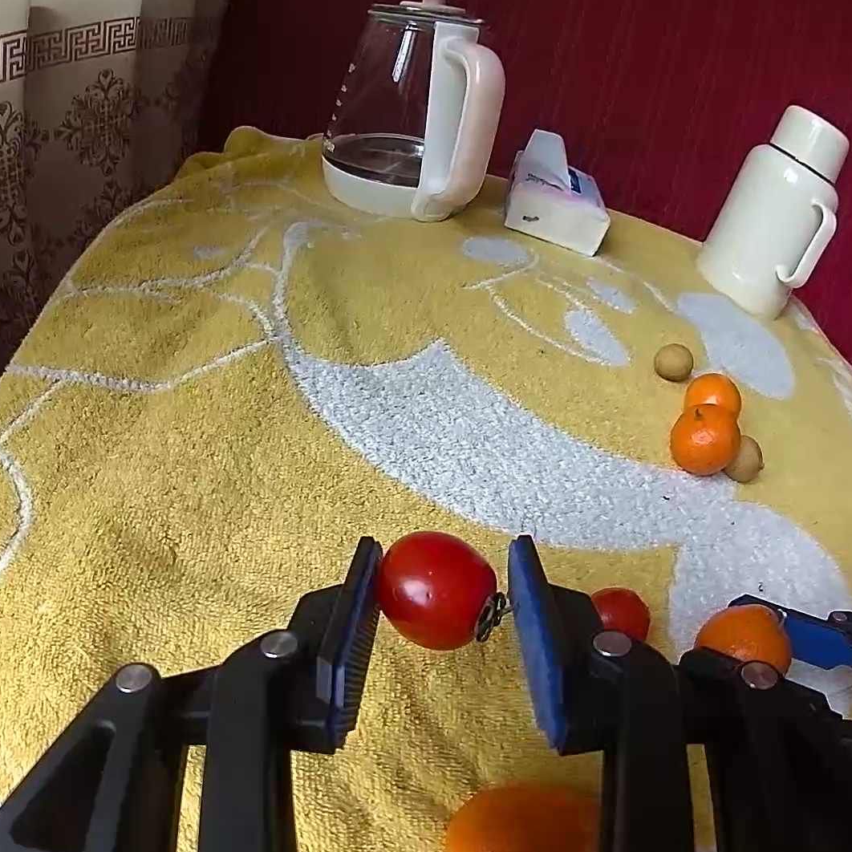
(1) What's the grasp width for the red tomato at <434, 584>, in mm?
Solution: roughly 25 mm
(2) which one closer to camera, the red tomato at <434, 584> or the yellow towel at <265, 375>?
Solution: Closer: the red tomato
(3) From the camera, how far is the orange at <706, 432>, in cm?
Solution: Looks like 23.4 cm.
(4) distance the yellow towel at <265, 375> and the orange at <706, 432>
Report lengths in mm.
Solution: Best guess: 225 mm.
